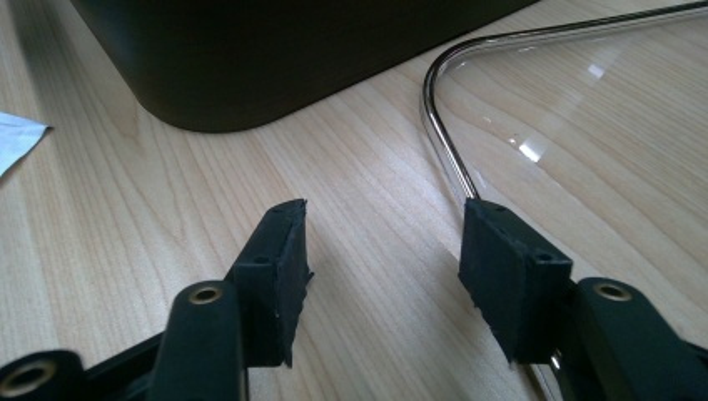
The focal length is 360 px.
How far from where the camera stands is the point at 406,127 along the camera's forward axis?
13.7cm

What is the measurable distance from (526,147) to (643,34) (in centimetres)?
9.8

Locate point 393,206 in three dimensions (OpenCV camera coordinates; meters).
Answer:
(0.013, 0.002, 0.120)

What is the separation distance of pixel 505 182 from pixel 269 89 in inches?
3.44

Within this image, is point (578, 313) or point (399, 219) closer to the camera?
point (578, 313)

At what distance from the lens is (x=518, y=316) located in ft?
0.221

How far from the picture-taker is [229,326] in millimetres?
54

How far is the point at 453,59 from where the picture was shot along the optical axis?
0.513 ft

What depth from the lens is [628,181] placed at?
0.406ft

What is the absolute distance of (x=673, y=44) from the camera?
6.42 inches

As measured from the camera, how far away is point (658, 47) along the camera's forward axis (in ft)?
0.530

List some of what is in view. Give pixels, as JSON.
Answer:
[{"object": "glass lid", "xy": [586, 109]}]

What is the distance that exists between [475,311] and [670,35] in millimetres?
167

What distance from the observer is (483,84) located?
150mm

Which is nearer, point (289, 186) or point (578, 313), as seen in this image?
point (578, 313)

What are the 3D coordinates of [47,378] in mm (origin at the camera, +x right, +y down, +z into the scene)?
(-40, 23, 48)

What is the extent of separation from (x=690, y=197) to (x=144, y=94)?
0.191 metres

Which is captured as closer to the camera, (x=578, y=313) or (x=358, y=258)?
(x=578, y=313)
